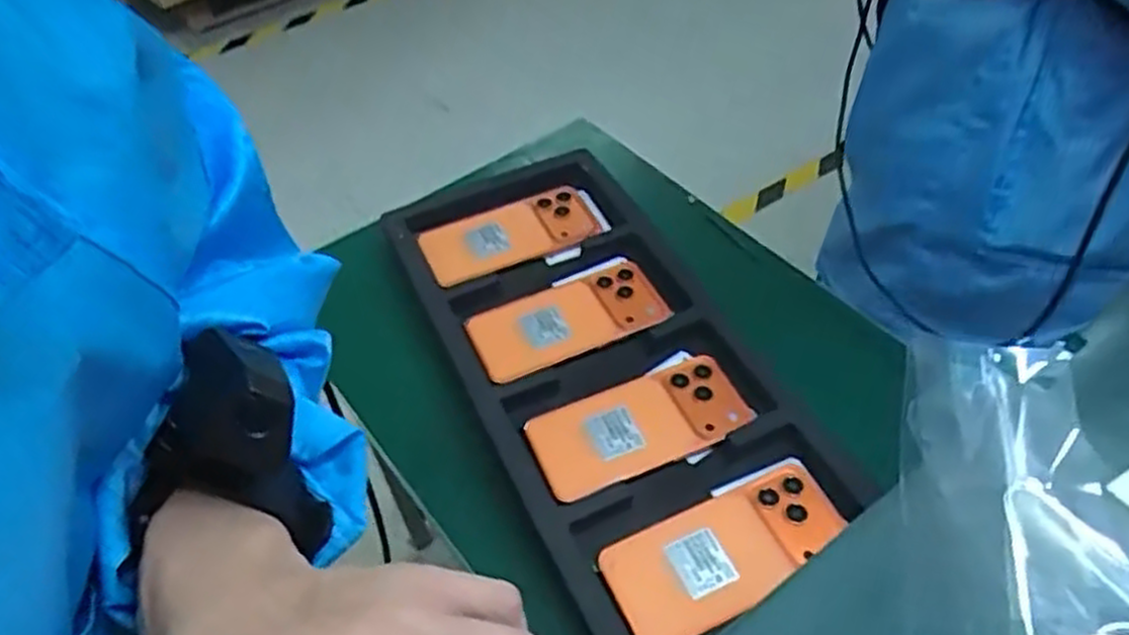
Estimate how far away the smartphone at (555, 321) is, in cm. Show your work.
Opposite edges: (478, 356), (654, 286)
Physical span parallel to the image plane: about 16.2 cm
Apparent span = sqrt((654 - 478)^2 + (356 - 286)^2) = 189 px
Focal length: about 780 px
Depth = focal length * physical span / apparent span = 780 * 16.2 / 189 = 66.9 cm
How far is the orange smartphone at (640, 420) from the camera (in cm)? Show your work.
Opposite edges: (537, 464), (735, 387)
Physical span parallel to the image plane: about 16.0 cm
Apparent span = sqrt((735 - 537)^2 + (464 - 387)^2) = 212 px
Depth = focal length * physical span / apparent span = 780 * 16.0 / 212 = 58.9 cm
